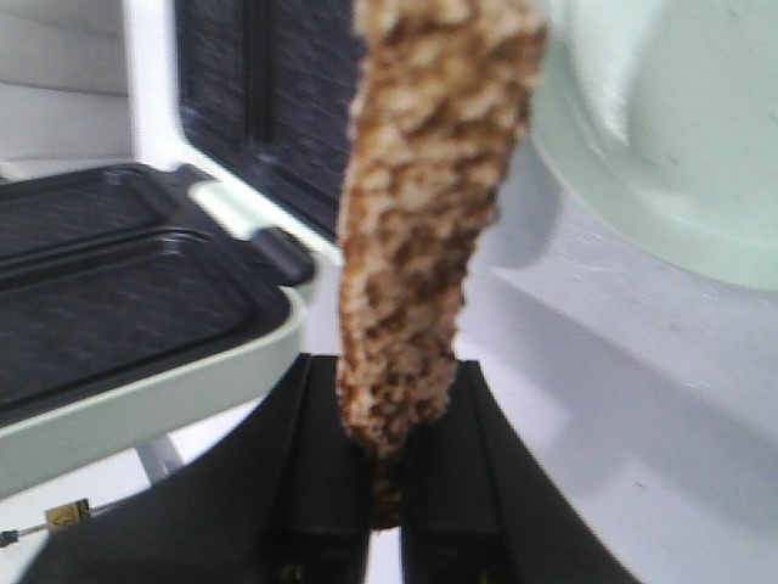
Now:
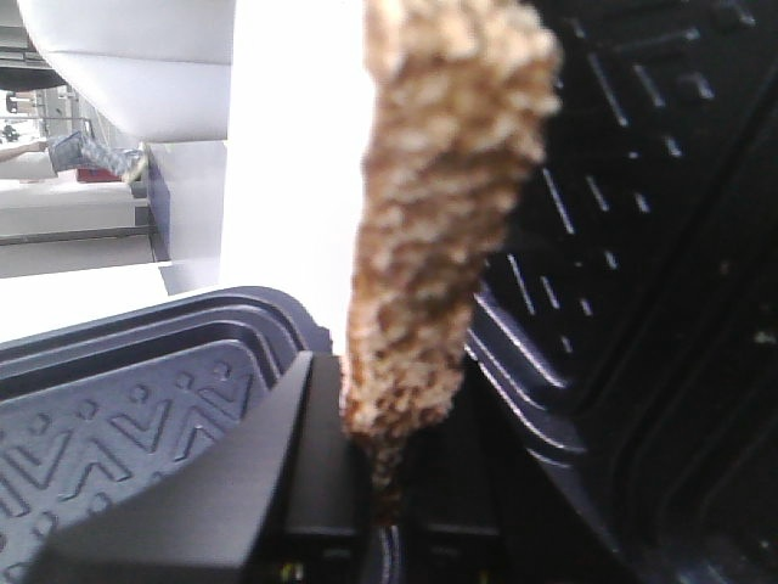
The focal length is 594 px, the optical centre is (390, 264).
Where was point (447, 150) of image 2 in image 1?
moved
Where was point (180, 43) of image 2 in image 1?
[110, 144]
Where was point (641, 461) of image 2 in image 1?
[257, 139]
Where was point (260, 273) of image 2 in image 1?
hidden
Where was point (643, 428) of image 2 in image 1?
[254, 125]
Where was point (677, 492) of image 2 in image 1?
[265, 141]
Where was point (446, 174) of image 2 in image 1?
moved
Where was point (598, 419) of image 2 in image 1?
[247, 134]
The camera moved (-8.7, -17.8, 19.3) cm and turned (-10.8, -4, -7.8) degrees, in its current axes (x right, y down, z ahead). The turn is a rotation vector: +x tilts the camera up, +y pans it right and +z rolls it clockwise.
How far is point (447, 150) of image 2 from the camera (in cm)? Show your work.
In image 1: it moved, so can't triangulate
Depth by eye ≈ 5.9 cm
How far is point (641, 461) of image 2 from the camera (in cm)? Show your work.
In image 1: (257, 139)
Lens distortion: small
Without the rotation = (257, 139) rotated by (10.8, 4, 7.8) degrees = (320, 3)
Shift in y = 3 - 461 = -458 px
Pixels from centre = 3 - 264 = -261 px
Depth = (focal length * move down - pixels from centre * move ahead) / shift = (594 * (-17.8) - (-261) * 19.3) / (-458) = (-10573.2 - (-5037.3)) / (-458) = -5535.9 / (-458) = 12.1 cm
